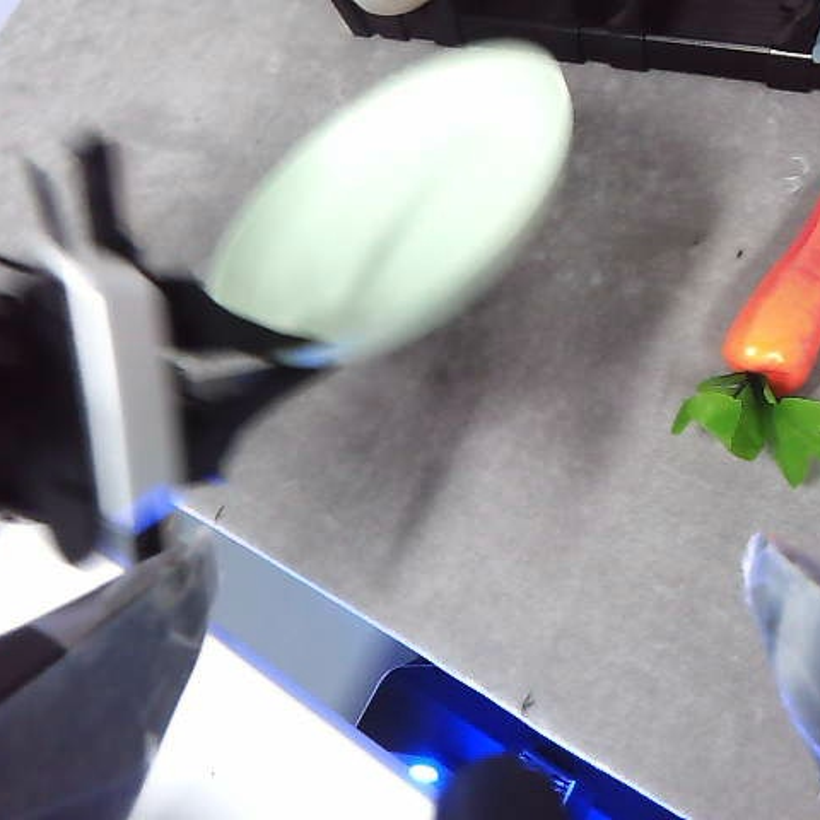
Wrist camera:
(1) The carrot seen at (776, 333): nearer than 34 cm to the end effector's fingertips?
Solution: Yes.
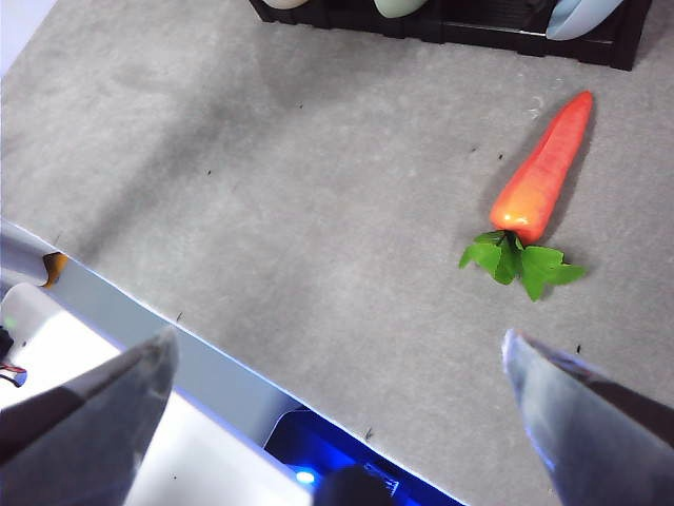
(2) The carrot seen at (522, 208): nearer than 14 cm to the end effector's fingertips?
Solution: No.
